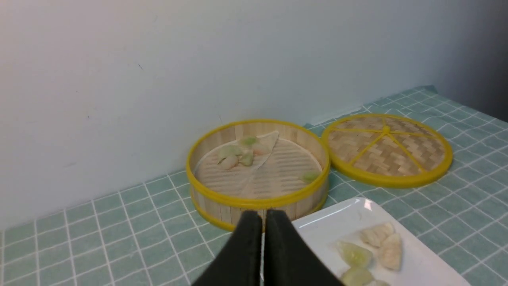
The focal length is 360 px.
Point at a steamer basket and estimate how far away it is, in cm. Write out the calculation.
Position in the image: (278, 192)
Opposite edges: (190, 184), (329, 159)
Size in the image = √((329 - 190)² + (184 - 159)²) = 141 px
Physical size ≈ 24.2 cm
Depth = focal length · physical size / size in the image = 360 · 24.2 / 141 = 61.8 cm
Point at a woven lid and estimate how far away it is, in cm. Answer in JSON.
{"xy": [389, 151], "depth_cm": 71.2}
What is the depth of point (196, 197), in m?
0.608
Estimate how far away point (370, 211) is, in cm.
58.6
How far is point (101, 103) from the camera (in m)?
0.585
